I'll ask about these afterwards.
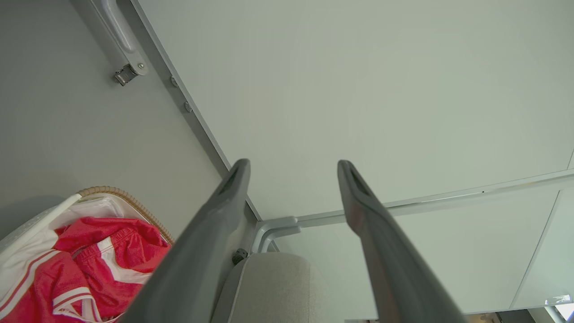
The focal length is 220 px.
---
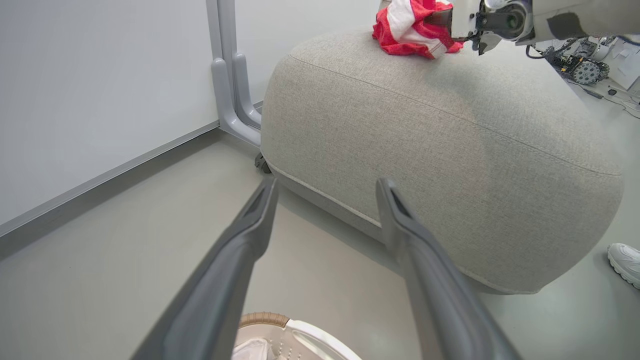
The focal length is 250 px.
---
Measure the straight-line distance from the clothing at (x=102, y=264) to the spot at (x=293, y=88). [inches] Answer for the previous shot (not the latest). I'd say 22.8 in.
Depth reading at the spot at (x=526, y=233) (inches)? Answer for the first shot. That's 33.6 in.
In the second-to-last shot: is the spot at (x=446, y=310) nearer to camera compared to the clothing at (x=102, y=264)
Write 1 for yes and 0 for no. 1
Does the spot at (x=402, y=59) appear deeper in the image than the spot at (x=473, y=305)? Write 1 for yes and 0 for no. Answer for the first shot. 0
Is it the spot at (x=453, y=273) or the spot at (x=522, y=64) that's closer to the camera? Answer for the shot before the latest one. Closer: the spot at (x=522, y=64)
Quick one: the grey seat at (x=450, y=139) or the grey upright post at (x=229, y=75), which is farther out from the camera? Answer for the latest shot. The farther one is the grey upright post.
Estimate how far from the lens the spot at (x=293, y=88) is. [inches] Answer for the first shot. It's about 25.4 in away.
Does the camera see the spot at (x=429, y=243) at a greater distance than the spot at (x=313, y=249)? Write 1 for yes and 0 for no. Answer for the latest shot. 0
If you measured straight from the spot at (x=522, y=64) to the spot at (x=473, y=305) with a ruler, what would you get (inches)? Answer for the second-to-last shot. roughly 54.9 in
